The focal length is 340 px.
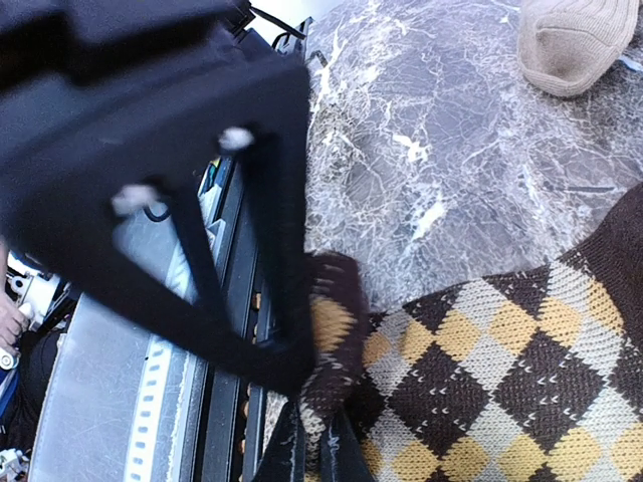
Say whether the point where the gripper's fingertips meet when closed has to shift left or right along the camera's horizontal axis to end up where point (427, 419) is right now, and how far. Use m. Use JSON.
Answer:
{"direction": "right", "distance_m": 0.031}

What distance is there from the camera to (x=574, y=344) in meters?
0.067

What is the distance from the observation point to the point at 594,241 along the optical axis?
0.078m

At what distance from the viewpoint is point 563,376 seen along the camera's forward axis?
0.212 feet

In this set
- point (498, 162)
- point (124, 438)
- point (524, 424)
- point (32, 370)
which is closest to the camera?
point (524, 424)

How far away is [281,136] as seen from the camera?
6.8 centimetres

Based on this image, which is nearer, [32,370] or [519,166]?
[519,166]

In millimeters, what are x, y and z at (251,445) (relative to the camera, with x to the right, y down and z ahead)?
(-26, 87, 128)

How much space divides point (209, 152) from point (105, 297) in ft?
0.096

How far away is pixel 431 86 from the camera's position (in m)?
0.174

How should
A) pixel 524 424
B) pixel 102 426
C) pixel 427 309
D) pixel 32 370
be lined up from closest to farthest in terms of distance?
pixel 524 424 → pixel 427 309 → pixel 102 426 → pixel 32 370

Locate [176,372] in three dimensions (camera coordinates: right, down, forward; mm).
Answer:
(-80, 77, 183)

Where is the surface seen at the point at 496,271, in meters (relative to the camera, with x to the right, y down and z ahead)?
(0.060, 0.010, 0.101)

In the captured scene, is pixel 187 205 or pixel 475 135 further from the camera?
pixel 475 135

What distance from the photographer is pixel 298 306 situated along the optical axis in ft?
0.280

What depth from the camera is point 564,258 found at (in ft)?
0.274

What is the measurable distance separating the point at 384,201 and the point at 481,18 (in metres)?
0.156

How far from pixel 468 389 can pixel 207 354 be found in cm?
6.6

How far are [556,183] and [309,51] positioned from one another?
0.335 m

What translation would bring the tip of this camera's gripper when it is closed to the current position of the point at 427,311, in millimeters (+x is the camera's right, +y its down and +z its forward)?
(34, -31, 4)

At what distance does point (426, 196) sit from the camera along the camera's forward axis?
138mm

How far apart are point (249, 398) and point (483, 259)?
119 millimetres

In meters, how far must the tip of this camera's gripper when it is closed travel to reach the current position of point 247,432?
0.058

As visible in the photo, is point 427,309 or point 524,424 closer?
point 524,424

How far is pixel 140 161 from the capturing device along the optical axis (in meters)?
0.045

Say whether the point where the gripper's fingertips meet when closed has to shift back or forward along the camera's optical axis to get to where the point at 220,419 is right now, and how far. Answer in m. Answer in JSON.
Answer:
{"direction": "forward", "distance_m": 0.054}

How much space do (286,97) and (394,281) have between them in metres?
0.084
